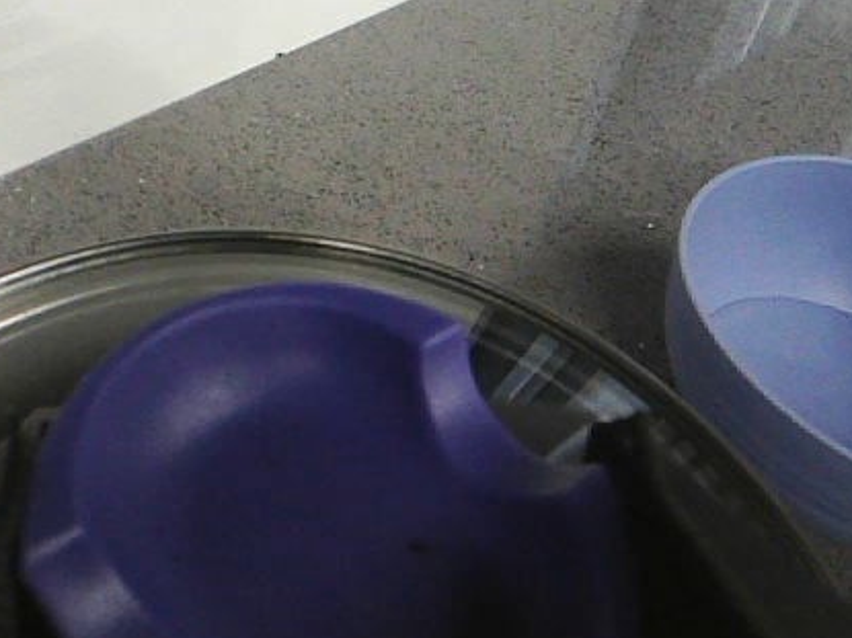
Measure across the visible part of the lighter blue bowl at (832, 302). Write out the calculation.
Actual size ≈ 12.9 cm
Edges: (830, 158), (830, 530)
Apparent size = 530 − 158 = 372 px
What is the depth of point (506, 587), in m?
0.093
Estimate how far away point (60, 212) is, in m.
0.400
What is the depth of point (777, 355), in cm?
37.2
